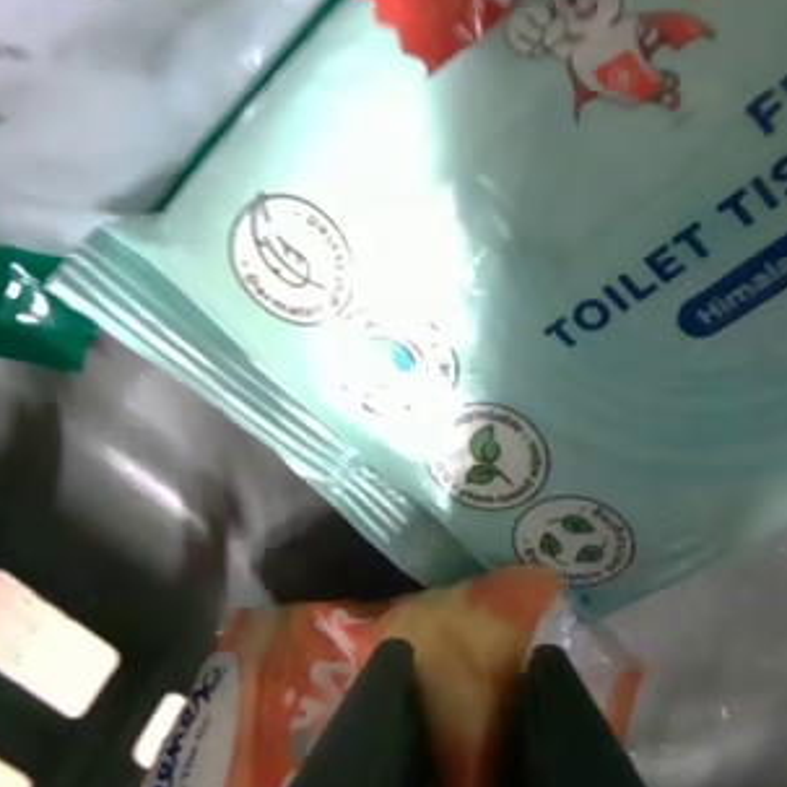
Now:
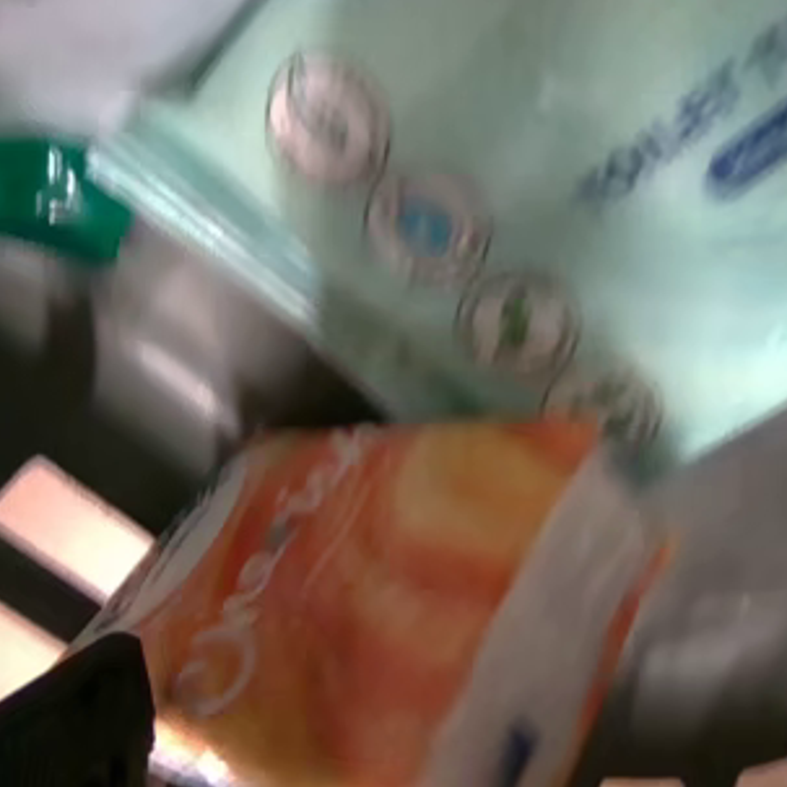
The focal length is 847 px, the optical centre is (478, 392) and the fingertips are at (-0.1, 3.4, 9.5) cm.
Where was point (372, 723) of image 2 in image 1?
out of view
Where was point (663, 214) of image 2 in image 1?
[632, 358]
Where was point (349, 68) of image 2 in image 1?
[314, 206]
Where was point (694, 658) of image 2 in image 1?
[671, 765]
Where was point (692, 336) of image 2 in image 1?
[663, 474]
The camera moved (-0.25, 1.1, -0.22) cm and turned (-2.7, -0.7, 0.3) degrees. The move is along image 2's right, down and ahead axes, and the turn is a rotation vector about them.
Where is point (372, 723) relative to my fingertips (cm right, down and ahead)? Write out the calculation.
In image 1: out of view, so can't triangulate
Estimated depth: about 8.9 cm
Right of the camera = (x - centre x) * depth / focal length = (372 - 478) * 8.9 / 847 = -1.1 cm
Down from the camera = (y - centre y) * depth / focal length = (723 - 392) * 8.9 / 847 = 3.5 cm
From the fingertips = (right, down, depth) - fingertips = (-1.1, 3.5, 8.9) - (-0.1, 3.4, 9.5) = (-1.0, 0.1, -0.6) cm
Would closing now pinch that exact spot? yes
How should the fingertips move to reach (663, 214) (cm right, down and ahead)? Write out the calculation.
In image 1: (632, 358)
Lens distortion: small
Corrected for the turn = (632, 358) rotated by (2.7, 0.7, -0.3) degrees = (643, 317)
Parallax in y = 317 - 214 = 103 px
Pixels from centre = 317 - 392 = -75 px
Depth = (focal length * move down - pixels from centre * move ahead) / parallax = (847 * 1.1 - (-75) * (-0.22)) / 103 = (931.7 - 16.5) / 103 = 915.2 / 103 = 8.9 cm
Right of the camera = (x - centre x) * depth / focal length = (663 - 478) * 8.9 / 847 = 1.9 cm
Down from the camera = (y - centre y) * depth / focal length = (214 - 392) * 8.9 / 847 = -1.9 cm
From the fingertips = (right, down, depth) - fingertips = (1.9, -1.9, 8.9) - (-0.1, 3.4, 9.5) = (2.0, -5.3, -0.6) cm
Would closing now pinch that exact spot? no
